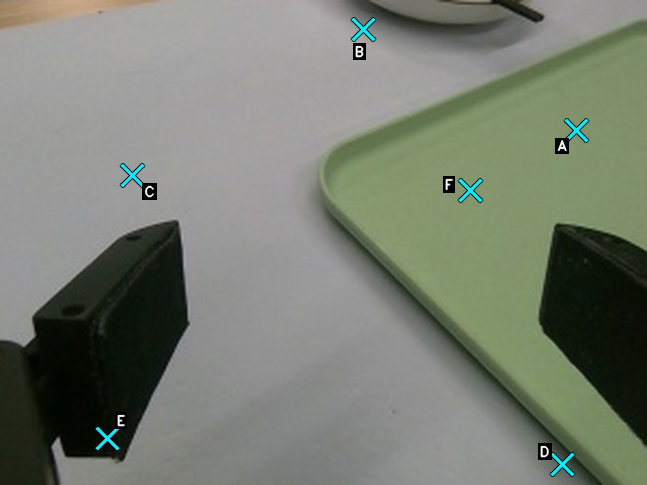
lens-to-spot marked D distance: 16.4 centimetres
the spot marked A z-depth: 29.3 centimetres
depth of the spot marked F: 24.5 centimetres
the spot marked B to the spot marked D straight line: 31.8 centimetres
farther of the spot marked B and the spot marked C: the spot marked B
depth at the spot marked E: 6.9 centimetres
